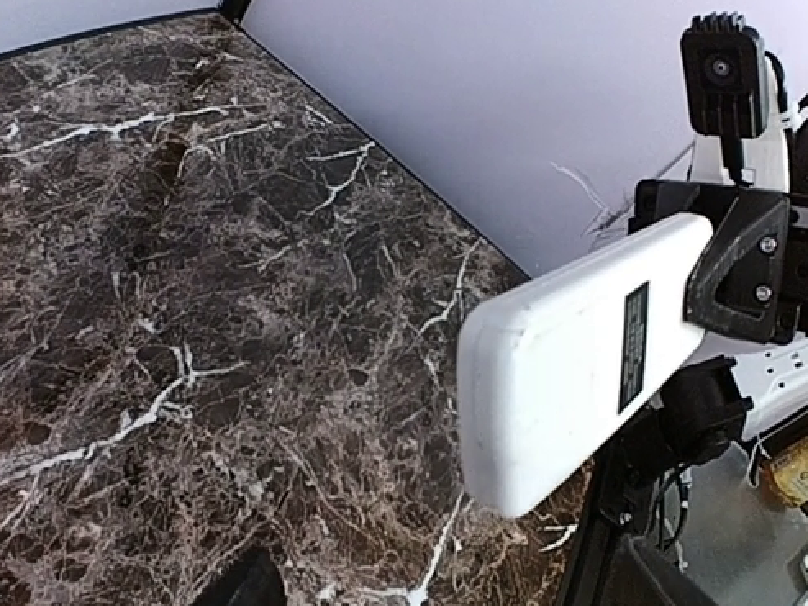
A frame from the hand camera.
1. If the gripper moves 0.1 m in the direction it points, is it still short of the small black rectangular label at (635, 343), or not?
no
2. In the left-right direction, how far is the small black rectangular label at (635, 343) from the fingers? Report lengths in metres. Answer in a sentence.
With respect to the gripper tips, the lateral displacement of the small black rectangular label at (635, 343) is 0.05 m to the right.
